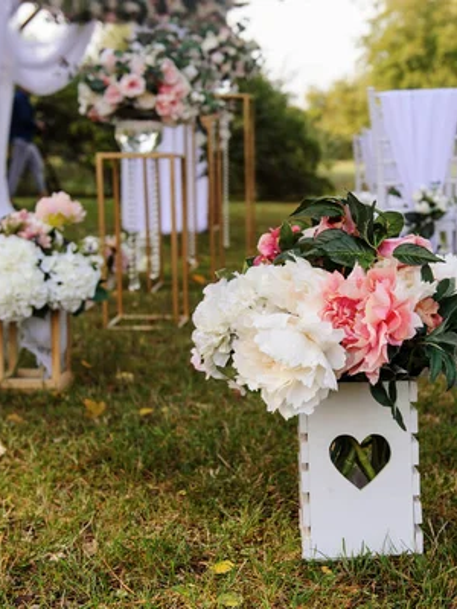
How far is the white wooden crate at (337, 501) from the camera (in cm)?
191.1
